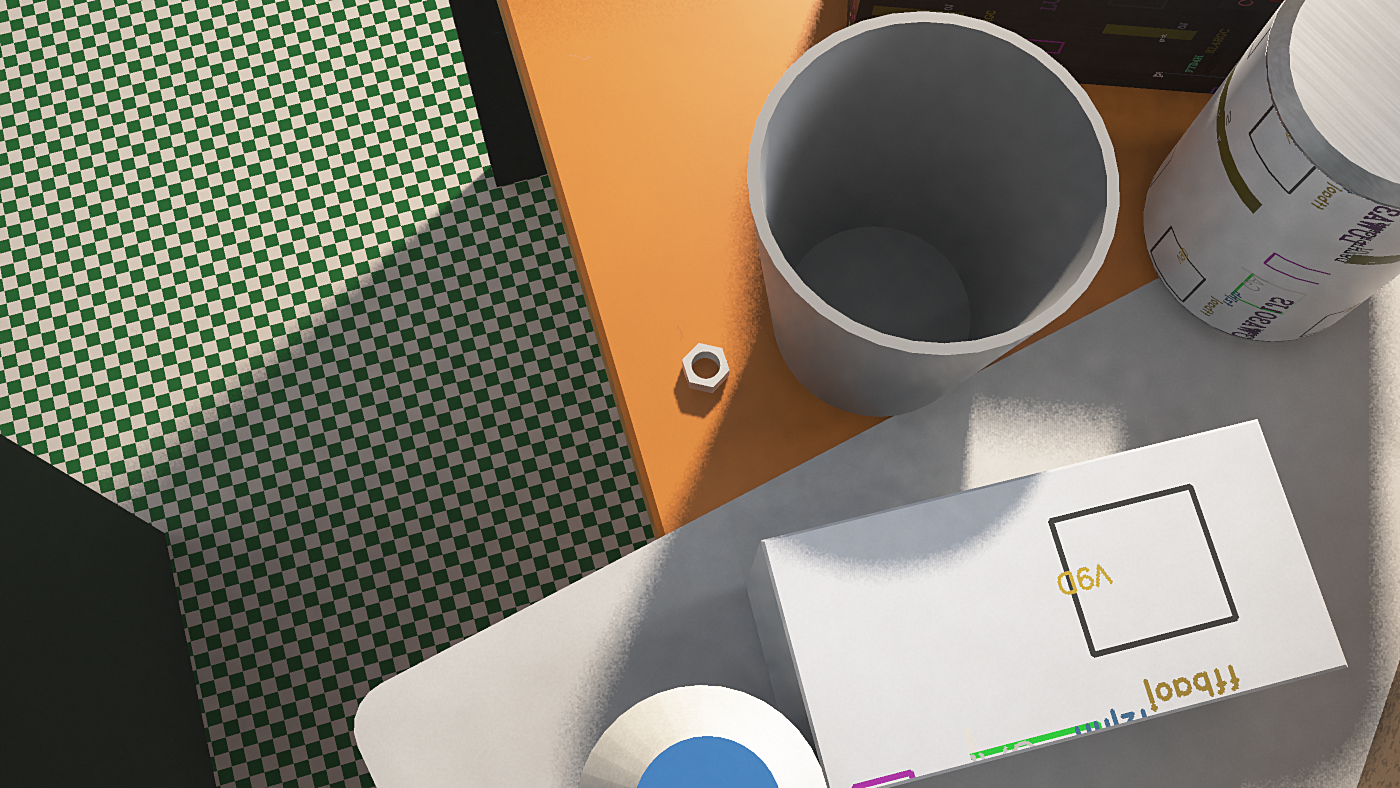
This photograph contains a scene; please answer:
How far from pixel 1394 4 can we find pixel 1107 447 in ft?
0.49

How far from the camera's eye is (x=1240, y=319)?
454 mm

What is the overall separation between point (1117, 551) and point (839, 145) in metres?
0.14

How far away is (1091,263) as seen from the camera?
363 mm

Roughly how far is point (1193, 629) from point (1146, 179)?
172mm

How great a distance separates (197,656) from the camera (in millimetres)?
1141

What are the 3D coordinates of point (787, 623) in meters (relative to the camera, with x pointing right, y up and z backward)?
(0.022, -0.057, -0.370)

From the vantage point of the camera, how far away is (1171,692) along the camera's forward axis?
1.207 feet

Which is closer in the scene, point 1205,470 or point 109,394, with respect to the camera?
point 1205,470

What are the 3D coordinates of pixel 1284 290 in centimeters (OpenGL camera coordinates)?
(16.7, 2.9, -42.7)

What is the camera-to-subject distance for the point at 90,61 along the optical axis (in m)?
1.28

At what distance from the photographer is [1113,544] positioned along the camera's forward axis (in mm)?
378

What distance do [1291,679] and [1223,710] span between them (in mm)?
72

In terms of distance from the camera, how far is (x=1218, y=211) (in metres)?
0.42

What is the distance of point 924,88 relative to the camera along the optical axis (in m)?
0.41

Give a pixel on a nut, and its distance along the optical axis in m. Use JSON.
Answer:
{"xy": [710, 354], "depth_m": 0.460}

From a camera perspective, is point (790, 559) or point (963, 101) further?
point (963, 101)

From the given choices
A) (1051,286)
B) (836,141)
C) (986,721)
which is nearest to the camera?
(986,721)
